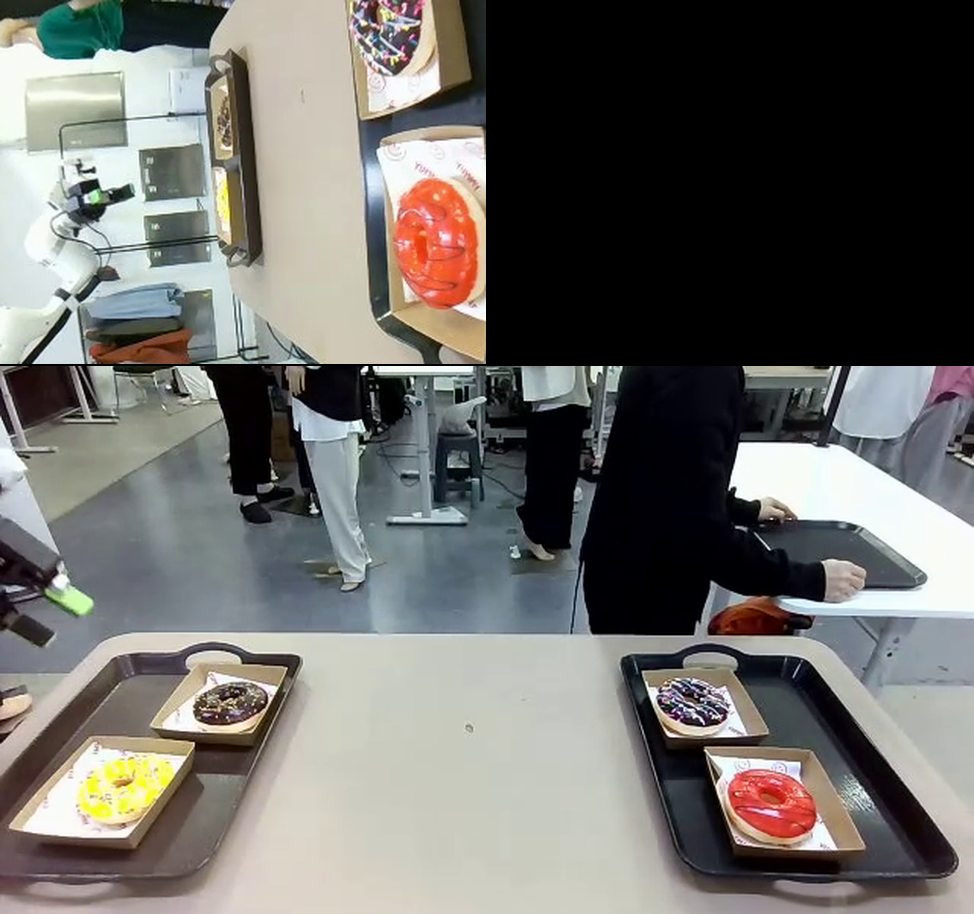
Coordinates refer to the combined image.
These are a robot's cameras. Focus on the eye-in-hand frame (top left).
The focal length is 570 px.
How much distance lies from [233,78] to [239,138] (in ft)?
0.340

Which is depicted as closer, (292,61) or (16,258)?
(292,61)

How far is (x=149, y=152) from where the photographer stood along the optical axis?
446.0 centimetres

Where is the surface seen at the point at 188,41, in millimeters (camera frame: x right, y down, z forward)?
(-309, -806, 3167)

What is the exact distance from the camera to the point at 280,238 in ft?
2.796

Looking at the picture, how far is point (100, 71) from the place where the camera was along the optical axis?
451.9 centimetres

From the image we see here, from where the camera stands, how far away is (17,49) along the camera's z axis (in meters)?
4.457

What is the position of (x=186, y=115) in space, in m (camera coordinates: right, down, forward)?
(-0.453, -0.548, 4.562)

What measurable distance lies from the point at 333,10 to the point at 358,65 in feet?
0.485

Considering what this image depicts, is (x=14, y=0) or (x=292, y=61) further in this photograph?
(x=14, y=0)

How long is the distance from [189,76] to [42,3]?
136.9 centimetres

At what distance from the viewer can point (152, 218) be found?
438.8cm

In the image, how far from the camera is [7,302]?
13.645 feet

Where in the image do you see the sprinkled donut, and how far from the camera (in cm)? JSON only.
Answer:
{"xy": [391, 16], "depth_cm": 39.4}

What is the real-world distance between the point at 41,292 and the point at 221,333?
1464mm

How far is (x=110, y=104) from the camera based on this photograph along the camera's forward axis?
4.491 m

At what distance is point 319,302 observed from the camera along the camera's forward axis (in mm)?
700

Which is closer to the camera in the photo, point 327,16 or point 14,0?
point 327,16
